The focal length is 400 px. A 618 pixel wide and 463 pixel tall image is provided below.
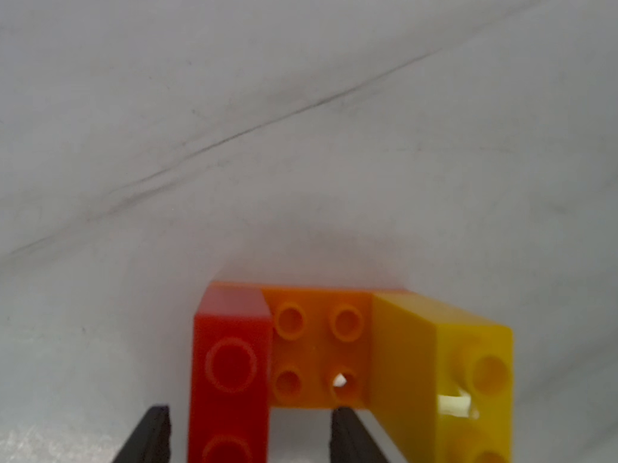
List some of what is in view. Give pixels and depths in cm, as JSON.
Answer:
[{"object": "red brick", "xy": [230, 363], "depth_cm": 7.2}]

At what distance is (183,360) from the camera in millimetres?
120

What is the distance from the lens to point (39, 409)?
0.366 feet

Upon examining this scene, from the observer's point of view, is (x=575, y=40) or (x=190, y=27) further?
(x=575, y=40)

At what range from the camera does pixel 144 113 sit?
0.385ft

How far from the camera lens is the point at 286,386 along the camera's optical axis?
0.362 feet

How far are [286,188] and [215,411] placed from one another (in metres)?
0.070

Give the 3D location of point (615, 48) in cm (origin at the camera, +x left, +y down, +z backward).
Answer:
(-10.1, -5.8, -14.9)

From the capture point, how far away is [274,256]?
0.413 feet

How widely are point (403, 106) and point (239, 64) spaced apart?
0.179 feet

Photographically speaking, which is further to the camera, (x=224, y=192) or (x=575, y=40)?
(x=575, y=40)

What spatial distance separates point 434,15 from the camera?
0.137 meters

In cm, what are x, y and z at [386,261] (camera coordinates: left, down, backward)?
(-2.3, 0.8, -13.3)

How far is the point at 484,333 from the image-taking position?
8.7cm

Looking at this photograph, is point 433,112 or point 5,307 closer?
point 5,307

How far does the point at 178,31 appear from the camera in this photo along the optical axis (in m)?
0.119

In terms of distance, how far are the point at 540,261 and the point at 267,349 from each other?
0.108 metres

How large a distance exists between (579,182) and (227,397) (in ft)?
0.438
